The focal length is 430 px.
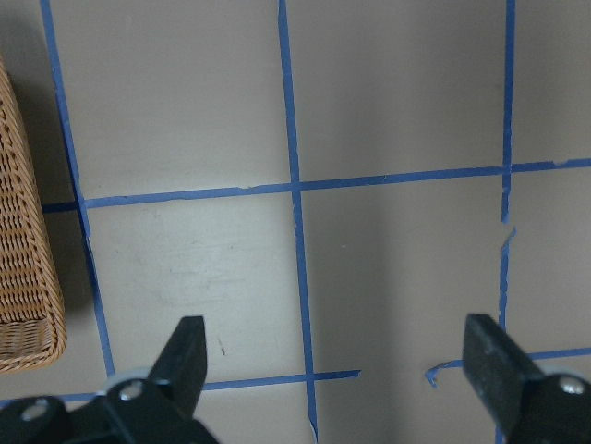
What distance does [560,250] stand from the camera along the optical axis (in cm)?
51.1

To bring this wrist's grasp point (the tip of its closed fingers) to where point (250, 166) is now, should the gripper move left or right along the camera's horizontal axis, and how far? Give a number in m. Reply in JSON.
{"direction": "left", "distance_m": 0.069}

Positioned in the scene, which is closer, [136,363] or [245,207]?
[245,207]

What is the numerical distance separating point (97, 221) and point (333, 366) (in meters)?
0.325

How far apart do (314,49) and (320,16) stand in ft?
0.109

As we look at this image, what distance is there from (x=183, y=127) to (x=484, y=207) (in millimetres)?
349

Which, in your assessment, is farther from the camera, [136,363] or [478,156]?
[136,363]

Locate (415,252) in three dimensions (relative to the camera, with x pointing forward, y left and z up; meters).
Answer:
(0.504, -0.130, -0.037)

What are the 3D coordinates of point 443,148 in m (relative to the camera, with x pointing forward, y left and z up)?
(0.480, -0.156, 0.080)

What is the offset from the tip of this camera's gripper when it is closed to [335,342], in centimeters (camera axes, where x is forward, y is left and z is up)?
(36.4, -2.8, -10.9)

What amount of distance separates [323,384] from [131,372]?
23.3cm

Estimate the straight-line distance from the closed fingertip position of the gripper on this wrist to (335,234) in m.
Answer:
0.338

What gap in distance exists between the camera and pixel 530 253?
510 millimetres

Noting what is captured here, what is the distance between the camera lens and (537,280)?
1.697 ft

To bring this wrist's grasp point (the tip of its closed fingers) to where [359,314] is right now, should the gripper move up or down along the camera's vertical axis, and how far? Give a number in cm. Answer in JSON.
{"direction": "down", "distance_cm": 7.3}

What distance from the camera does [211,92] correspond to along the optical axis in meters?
0.458

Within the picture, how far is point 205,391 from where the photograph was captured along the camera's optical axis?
53.0 centimetres

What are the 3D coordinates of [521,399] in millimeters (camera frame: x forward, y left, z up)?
(107, -54, -44)

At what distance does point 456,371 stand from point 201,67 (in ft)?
1.529

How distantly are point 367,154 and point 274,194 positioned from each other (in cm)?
11.2

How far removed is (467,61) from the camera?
1.515 feet

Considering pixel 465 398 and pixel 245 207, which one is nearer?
pixel 245 207

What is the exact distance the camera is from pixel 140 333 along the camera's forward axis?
0.511 m

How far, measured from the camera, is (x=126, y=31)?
442 mm

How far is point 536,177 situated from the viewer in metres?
0.491

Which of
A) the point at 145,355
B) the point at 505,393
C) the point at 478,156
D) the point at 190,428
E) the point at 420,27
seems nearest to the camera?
the point at 190,428

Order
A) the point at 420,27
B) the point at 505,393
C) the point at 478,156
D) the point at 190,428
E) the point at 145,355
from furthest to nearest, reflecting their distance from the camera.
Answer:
the point at 145,355 > the point at 478,156 > the point at 420,27 > the point at 505,393 > the point at 190,428
